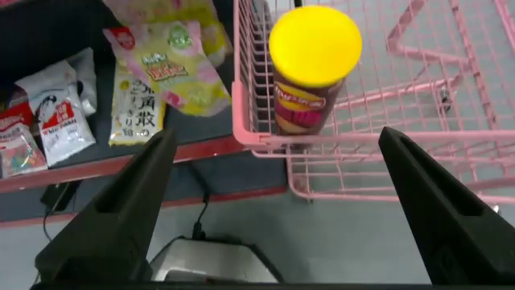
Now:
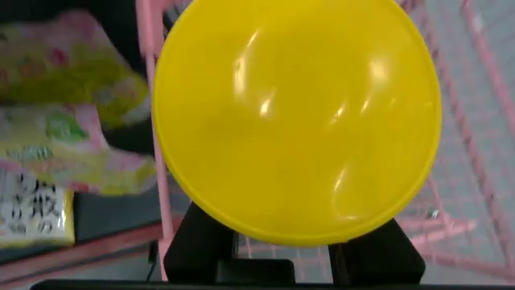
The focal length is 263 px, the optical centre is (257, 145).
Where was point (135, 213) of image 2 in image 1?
[205, 130]
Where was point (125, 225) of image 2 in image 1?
[196, 138]
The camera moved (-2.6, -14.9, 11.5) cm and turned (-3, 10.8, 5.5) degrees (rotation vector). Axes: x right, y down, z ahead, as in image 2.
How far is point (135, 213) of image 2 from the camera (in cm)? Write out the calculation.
Same point in image 1: (205, 130)
Lens distortion: small
Corrected for the turn = (205, 130) rotated by (3, -10.8, -5.5) degrees = (149, 123)
Parallax in y = 123 - 213 = -90 px
Pixels from centre = 123 - 145 = -22 px
Depth = (focal length * move down - pixels from centre * move ahead) / parallax = (263 * (-14.9) - (-22) * 11.5) / (-90) = (-3918.7 - (-253)) / (-90) = -3665.7 / (-90) = 40.7 cm
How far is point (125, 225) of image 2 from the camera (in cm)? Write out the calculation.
Same point in image 1: (196, 138)
Lens distortion: small
Corrected for the turn = (196, 138) rotated by (3, -10.8, -5.5) degrees = (139, 132)
Parallax in y = 132 - 225 = -93 px
Pixels from centre = 132 - 145 = -13 px
Depth = (focal length * move down - pixels from centre * move ahead) / parallax = (263 * (-14.9) - (-13) * 11.5) / (-93) = (-3918.7 - (-149.5)) / (-93) = -3769.2 / (-93) = 40.5 cm
